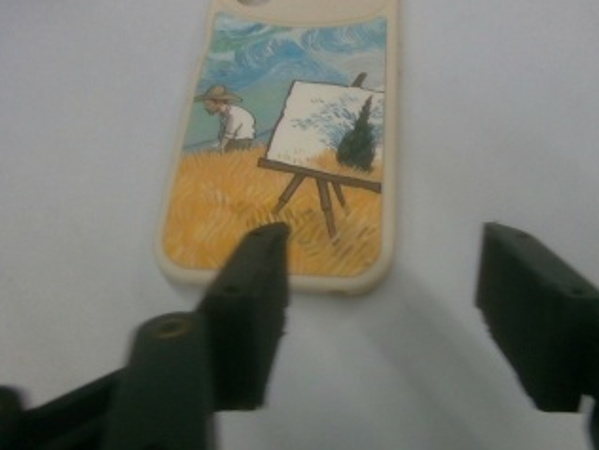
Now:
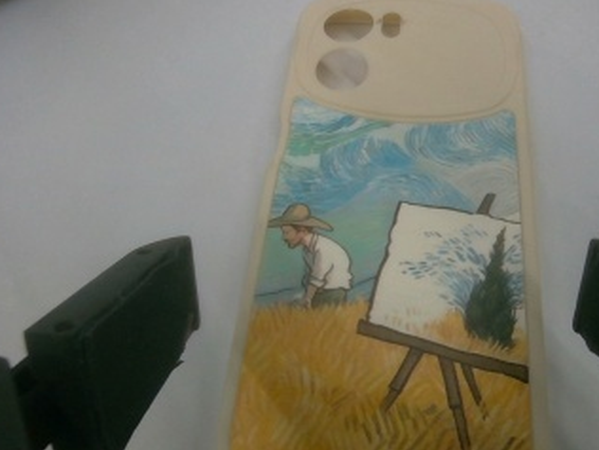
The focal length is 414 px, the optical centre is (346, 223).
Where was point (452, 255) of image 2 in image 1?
[330, 114]
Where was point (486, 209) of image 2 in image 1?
[358, 83]
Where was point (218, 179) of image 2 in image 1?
[158, 78]
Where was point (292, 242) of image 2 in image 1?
[212, 110]
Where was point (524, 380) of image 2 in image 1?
[378, 192]
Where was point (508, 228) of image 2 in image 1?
[375, 96]
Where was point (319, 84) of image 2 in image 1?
[236, 2]
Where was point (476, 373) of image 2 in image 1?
[343, 187]
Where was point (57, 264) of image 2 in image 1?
[28, 143]
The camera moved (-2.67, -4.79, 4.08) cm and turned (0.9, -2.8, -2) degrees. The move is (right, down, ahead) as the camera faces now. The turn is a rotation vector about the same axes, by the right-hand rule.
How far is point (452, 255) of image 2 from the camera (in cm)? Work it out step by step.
Match in image 1: (330, 114)
Lens distortion: small
Corrected for the turn = (330, 114) rotated by (-0.9, 2.8, 2) degrees = (354, 121)
Parallax in y = 121 − 255 = -134 px
Pixels from centre = 121 − 223 = -102 px
Depth = (focal length × move down − pixels from centre × move ahead) / parallax = (414 × (-4.79) − (-102) × 4.08) / (-134) = (-1983.06 − (-416.16)) / (-134) = -1566.9 / (-134) = 11.7 cm
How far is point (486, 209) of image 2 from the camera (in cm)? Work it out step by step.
Match in image 1: (358, 83)
Lens distortion: small
Corrected for the turn = (358, 83) rotated by (-0.9, 2.8, 2) degrees = (383, 91)
Parallax in y = 91 − 209 = -118 px
Pixels from centre = 91 − 223 = -132 px
Depth = (focal length × move down − pixels from centre × move ahead) / parallax = (414 × (-4.79) − (-132) × 4.08) / (-118) = (-1983.06 − (-538.56)) / (-118) = -1444.5 / (-118) = 12.2 cm
